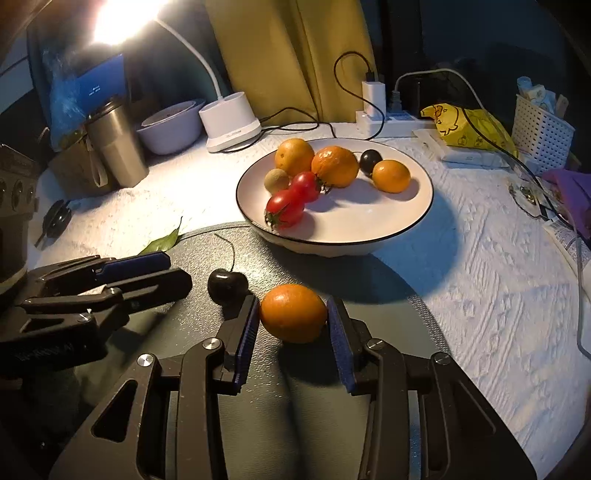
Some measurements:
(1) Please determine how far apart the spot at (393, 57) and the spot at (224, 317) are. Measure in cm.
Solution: 46.9
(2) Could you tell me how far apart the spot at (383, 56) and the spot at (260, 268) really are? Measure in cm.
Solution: 42.9
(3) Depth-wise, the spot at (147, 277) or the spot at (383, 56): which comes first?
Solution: spot at (147, 277)
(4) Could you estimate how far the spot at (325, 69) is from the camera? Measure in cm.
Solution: 29.7
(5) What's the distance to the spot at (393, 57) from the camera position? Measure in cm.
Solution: 28.1
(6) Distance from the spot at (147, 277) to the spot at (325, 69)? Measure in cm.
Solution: 38.3
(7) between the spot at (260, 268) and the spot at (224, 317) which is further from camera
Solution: spot at (260, 268)
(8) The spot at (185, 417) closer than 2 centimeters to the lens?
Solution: No
